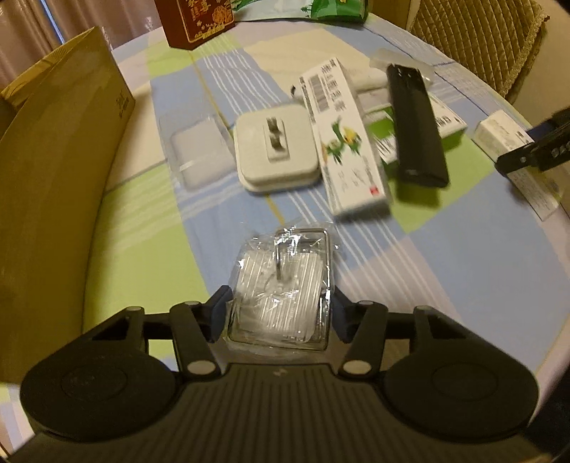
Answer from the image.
Question: How far into the scene is pixel (156, 177), counting from the camera?
Answer: I'd estimate 8.9 inches.

Question: How far is the bench @ (445, 256) located from pixel (151, 186)?
Answer: Straight line: 10.0 inches.

Question: Is the bench @ (445, 256) in excess of 10 inches from the lens?
Answer: no

